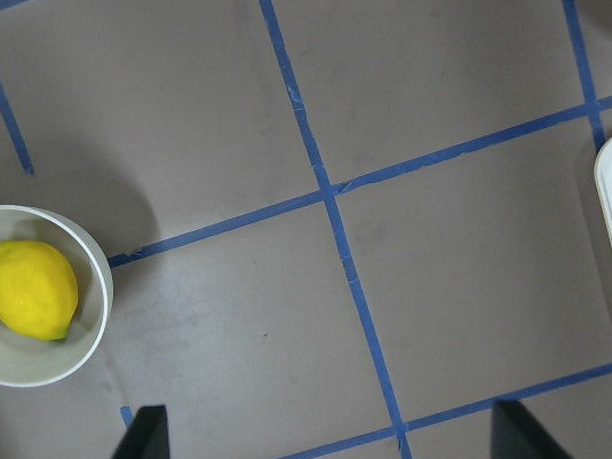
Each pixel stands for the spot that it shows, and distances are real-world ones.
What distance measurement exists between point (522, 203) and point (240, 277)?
0.259 meters

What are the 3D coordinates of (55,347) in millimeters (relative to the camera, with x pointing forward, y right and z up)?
(462, -221, -104)

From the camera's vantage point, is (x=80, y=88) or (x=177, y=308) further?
(x=177, y=308)

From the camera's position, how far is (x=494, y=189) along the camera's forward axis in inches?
18.64

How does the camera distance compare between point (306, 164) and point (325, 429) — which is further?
point (325, 429)

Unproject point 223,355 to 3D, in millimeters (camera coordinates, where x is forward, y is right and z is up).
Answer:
(500, -78, -118)

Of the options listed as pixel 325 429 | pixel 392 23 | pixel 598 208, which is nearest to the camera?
pixel 392 23

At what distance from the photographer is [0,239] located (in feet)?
1.520

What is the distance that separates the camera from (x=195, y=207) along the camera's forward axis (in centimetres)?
47.2

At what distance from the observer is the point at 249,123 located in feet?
1.504

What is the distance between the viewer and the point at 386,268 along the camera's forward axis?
1.594 feet

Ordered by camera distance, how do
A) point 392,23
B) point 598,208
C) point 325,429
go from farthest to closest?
point 325,429, point 598,208, point 392,23

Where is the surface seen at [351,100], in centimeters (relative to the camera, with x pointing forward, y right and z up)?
(45.6, 3.9, 11.1)

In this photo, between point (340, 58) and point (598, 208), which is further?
point (598, 208)

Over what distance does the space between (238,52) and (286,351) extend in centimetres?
27.3

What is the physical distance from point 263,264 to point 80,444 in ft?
0.847

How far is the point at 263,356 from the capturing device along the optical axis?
1.643 ft

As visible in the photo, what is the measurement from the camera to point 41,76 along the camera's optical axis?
0.448m

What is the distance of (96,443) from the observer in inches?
20.35

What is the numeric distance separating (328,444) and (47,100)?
1.344ft

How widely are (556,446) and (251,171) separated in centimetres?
37.5

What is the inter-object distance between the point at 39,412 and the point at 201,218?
0.832ft

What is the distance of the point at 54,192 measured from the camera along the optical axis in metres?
0.468
